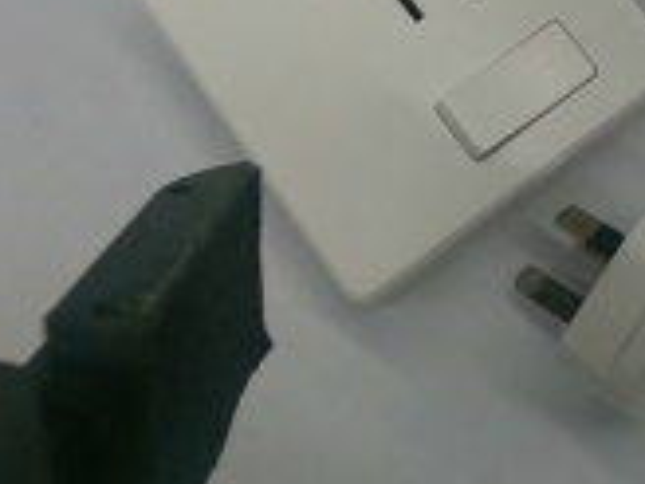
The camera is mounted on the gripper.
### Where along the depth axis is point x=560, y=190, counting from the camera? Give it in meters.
0.179 meters

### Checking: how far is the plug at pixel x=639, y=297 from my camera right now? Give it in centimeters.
14.3 centimeters

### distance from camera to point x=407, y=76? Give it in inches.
6.3 inches

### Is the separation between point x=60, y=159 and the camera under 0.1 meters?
nope

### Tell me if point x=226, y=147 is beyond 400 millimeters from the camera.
nope

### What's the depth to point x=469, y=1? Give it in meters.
0.160 meters

